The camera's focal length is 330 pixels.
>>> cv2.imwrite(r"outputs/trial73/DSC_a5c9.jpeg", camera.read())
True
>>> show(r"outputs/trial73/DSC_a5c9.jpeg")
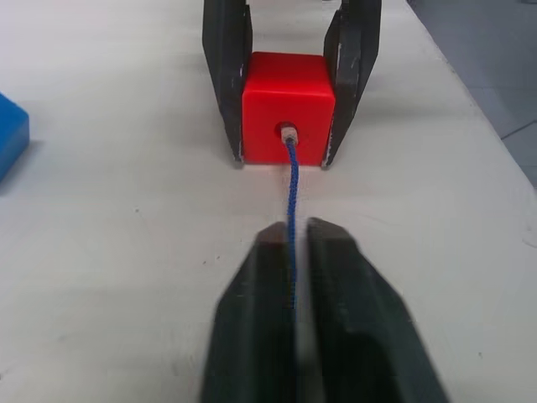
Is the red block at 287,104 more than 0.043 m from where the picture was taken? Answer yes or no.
yes
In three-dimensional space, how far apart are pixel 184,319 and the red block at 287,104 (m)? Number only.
0.070
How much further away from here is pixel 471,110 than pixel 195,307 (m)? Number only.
0.054
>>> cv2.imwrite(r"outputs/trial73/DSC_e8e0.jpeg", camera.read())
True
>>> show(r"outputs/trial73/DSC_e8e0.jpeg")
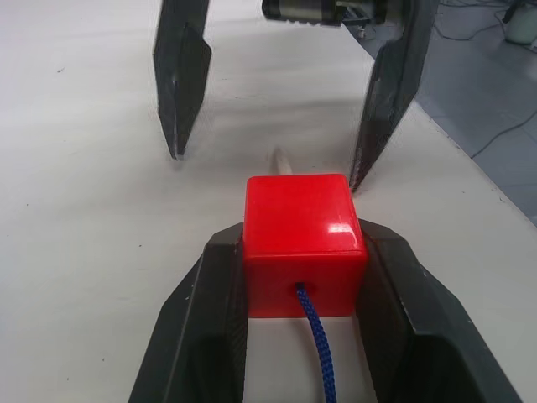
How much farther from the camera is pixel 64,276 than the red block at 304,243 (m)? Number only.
0.027
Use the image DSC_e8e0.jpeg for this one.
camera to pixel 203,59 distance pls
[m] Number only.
0.138
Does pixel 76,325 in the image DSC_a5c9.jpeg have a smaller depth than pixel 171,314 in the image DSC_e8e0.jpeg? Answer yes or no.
no
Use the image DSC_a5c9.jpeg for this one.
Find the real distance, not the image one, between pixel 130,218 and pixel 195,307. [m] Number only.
0.039
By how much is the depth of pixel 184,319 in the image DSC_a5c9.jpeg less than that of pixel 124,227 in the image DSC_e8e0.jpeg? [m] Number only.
0.030
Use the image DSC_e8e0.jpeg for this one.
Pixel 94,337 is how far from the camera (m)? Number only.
0.090
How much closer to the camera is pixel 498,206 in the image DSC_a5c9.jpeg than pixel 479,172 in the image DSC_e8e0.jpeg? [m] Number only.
0.021
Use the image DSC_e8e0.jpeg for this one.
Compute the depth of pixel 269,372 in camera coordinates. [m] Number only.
0.081
